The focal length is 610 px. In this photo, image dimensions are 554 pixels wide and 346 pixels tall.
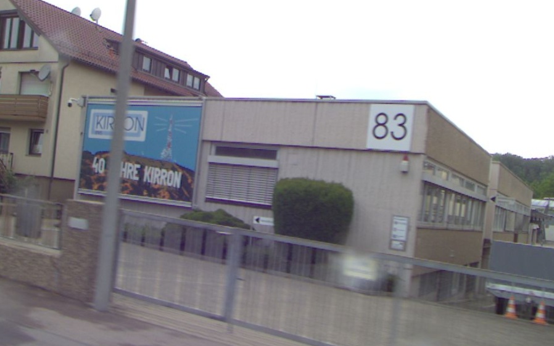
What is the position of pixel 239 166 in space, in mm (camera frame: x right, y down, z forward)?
(-1211, -205, 19026)

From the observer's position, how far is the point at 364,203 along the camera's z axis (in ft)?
56.5

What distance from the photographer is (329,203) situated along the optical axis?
15.9m

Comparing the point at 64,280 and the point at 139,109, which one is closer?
the point at 64,280

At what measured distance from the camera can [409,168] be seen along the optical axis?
16.7 m

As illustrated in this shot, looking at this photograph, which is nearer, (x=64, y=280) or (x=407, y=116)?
(x=64, y=280)

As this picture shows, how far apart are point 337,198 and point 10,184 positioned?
58.5 feet

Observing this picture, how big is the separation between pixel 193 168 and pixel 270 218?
3.70m

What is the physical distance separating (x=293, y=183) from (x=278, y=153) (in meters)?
2.32

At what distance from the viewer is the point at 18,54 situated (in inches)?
1131

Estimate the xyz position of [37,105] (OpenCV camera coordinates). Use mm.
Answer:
(-11050, -3008, 27255)

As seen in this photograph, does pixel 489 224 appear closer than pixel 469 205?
No

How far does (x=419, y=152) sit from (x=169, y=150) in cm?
813

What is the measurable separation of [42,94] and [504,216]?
2491 cm

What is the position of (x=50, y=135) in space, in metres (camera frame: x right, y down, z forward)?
(-10.52, -1.66, 27.45)

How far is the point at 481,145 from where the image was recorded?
24.6 metres

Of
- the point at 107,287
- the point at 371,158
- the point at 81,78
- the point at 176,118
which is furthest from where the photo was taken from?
the point at 81,78

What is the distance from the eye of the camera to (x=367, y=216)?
1714cm

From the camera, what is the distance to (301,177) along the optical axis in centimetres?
1801

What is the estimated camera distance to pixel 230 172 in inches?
753

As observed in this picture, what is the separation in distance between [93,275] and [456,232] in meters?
17.1

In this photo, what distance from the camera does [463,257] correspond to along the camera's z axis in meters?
23.2

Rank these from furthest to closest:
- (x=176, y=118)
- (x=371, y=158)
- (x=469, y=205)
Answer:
(x=469, y=205)
(x=176, y=118)
(x=371, y=158)
